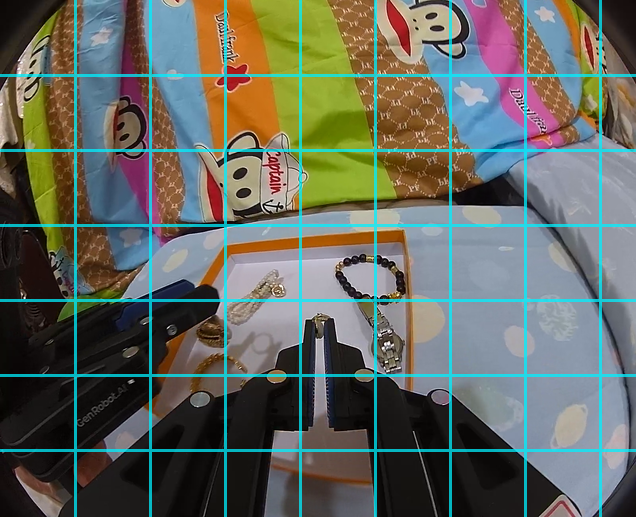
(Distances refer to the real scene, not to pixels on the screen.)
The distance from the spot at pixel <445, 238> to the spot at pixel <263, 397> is 9.4 inches.
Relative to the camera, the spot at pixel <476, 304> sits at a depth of 6.9 inches.
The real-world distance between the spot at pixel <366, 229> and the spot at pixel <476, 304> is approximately 5.9 inches.
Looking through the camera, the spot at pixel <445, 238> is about 9.4 inches away.
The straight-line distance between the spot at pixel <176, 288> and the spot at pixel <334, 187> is 12.1 inches.
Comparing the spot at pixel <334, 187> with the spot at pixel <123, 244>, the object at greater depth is the spot at pixel <123, 244>.
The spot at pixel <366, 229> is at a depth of 10.9 inches.
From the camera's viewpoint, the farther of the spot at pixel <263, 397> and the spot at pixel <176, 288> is the spot at pixel <176, 288>.
